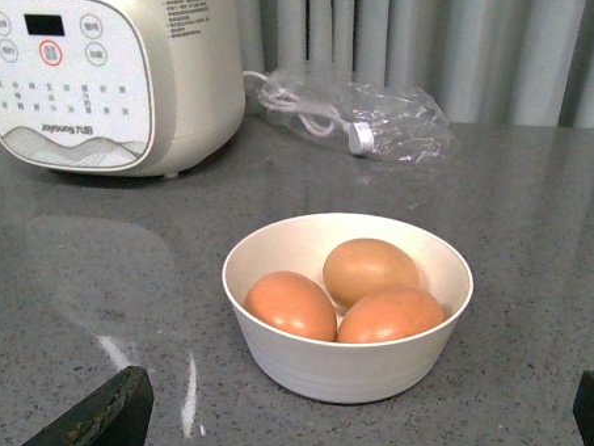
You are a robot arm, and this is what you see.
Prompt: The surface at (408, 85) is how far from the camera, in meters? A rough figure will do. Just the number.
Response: 0.65

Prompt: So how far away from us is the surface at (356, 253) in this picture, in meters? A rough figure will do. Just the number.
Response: 0.27

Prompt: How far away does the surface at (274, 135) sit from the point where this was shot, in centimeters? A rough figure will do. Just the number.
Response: 60

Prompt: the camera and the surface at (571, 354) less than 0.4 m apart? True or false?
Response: True

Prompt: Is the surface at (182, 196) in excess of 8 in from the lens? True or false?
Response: True

